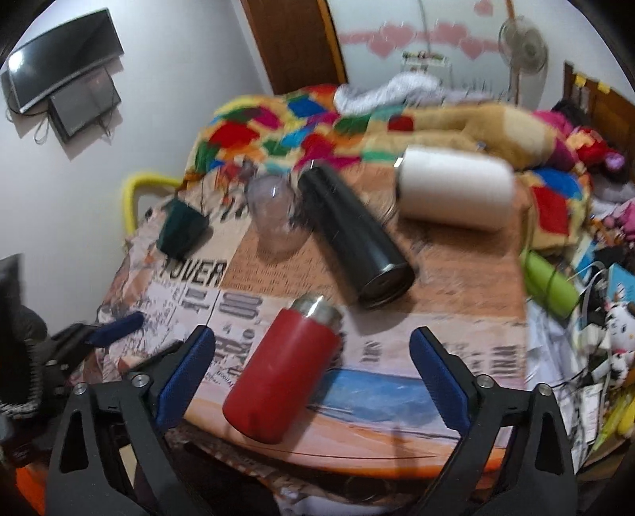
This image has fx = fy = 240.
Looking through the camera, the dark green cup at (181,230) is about 34 cm away.
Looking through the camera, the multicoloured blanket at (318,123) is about 73 cm away.
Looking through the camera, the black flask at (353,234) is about 22 cm away.
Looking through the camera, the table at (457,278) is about 23 cm away.
